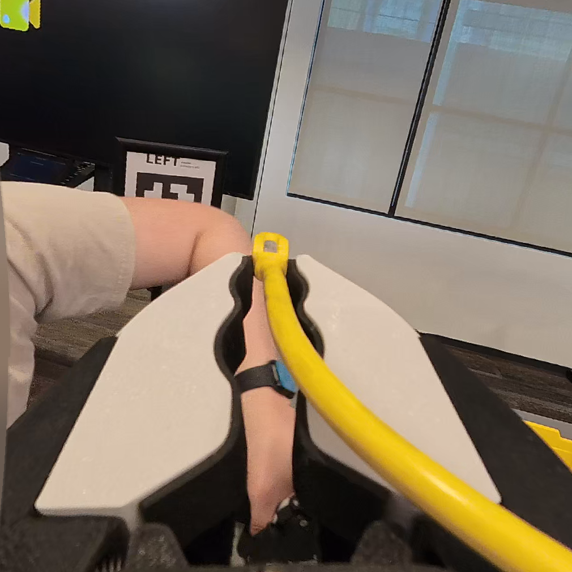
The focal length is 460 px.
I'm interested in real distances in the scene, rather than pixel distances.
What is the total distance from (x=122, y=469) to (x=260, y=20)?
164.1cm

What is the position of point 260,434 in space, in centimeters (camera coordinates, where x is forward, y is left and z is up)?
(35.8, 2.2, -11.7)

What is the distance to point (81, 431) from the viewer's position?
0.243ft

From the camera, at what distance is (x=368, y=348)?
9.3 cm

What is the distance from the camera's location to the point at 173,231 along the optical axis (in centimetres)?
47.2

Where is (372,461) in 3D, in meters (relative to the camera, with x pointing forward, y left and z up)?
(0.067, -0.012, -0.026)

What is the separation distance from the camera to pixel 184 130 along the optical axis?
160.3 cm

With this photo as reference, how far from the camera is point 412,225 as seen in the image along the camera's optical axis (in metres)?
2.969

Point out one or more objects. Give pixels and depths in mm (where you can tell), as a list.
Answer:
- dark monitor (132, 6): 1517 mm
- yellow ethernet cord (468, 500)

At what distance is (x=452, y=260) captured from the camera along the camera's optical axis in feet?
9.774

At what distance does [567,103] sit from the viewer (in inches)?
106.55

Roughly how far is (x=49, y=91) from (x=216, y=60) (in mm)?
653

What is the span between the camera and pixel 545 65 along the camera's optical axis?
2.675m
